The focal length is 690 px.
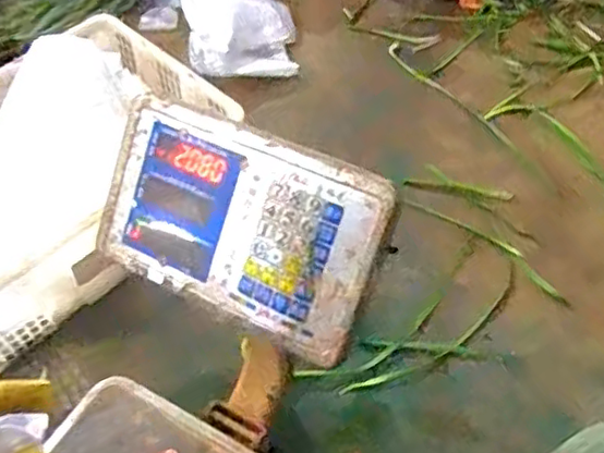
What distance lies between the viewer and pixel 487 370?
2.835 feet

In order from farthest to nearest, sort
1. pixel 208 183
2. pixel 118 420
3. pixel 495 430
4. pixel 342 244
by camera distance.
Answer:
1. pixel 495 430
2. pixel 118 420
3. pixel 208 183
4. pixel 342 244

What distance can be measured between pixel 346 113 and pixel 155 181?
2.080ft

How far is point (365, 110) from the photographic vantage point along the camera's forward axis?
3.798ft

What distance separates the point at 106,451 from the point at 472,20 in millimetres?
992

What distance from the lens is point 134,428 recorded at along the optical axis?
2.395 ft

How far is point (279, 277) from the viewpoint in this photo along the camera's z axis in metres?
0.53

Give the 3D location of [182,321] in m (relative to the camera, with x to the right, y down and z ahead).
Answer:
(-0.157, 0.126, 0.909)

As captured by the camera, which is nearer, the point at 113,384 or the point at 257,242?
the point at 257,242

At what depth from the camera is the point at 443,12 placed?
1313mm

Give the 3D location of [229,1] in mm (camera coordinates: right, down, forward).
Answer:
(-137, -427, 1292)

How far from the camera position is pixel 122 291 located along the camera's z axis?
36.81 inches

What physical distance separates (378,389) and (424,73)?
59.5 cm

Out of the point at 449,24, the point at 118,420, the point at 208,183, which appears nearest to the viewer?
the point at 208,183

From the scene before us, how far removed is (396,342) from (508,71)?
556 millimetres

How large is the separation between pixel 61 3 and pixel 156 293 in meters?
0.72

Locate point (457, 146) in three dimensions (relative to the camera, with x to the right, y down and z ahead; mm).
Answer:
(246, -127, 1086)

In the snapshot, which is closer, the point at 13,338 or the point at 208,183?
the point at 208,183

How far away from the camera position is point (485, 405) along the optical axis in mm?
834

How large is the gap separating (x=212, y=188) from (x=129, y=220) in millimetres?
82

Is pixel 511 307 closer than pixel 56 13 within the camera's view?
Yes

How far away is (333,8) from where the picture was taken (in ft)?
4.78

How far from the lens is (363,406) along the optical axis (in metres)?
0.84
